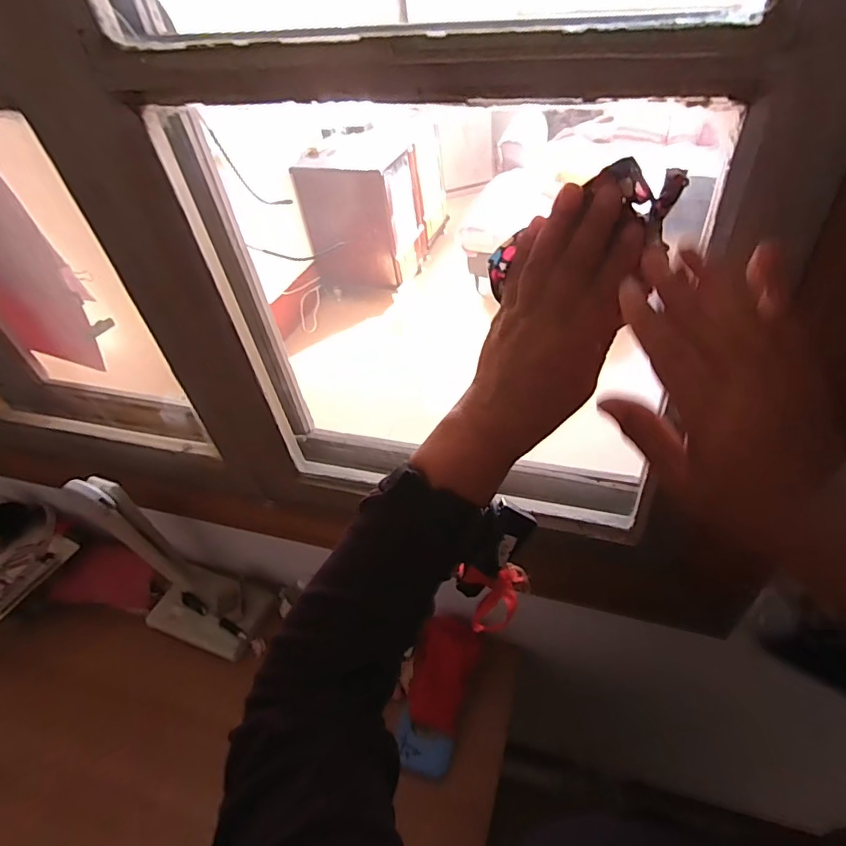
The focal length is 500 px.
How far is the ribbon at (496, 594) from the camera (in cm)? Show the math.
Opposite edges: (458, 579), (528, 579)
True size ≈ 5.0 cm
Apparent size = 528 - 458 = 70 px
Depth = focal length · true size / apparent size = 500 · 5.0 / 70 = 35.7 cm
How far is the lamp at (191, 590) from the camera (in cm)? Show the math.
Opposite edges: (62, 487), (261, 626)
True size ≈ 32.5 cm
Apparent size = √((261 - 62)² + (626 - 487)²) = 243 px
Depth = focal length · true size / apparent size = 500 · 32.5 / 243 = 66.9 cm
